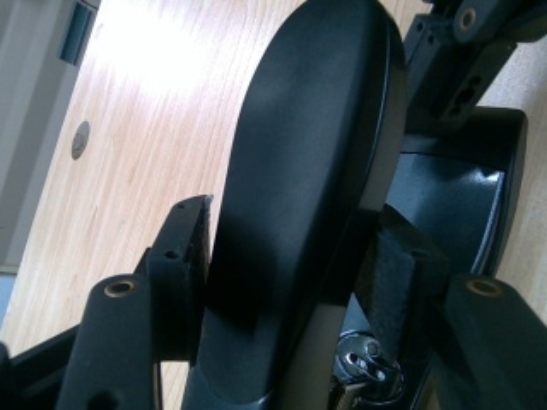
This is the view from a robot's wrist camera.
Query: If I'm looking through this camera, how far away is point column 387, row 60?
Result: It's 0.064 meters away.
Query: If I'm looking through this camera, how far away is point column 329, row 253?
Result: It's 0.066 meters away.
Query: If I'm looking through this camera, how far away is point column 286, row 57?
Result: It's 0.073 meters away.
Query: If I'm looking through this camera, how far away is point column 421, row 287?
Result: It's 0.071 meters away.
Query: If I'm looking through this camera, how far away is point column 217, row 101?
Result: It's 0.266 meters away.
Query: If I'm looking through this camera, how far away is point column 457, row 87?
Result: It's 0.109 meters away.
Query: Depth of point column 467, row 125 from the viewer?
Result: The depth is 0.144 meters.
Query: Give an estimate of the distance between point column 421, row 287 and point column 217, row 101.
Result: Roughly 0.225 meters.
